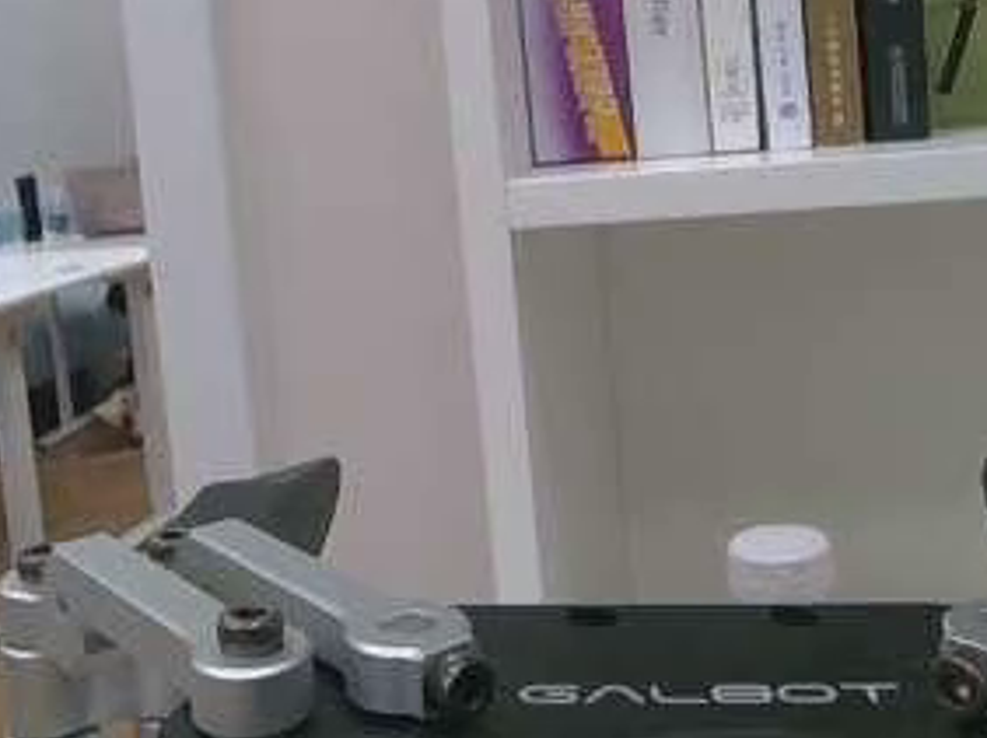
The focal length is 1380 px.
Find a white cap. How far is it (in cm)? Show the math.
Pixel: (778, 561)
Edges: (729, 564), (831, 564)
Size in the image = 831 − 729 = 102 px
Real size ≈ 3.7 cm
Depth = focal length × real size / size in the image = 1380 × 3.7 / 102 = 50.1 cm
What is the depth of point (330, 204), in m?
0.783
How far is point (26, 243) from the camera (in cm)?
440.6
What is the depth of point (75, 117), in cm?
567.5
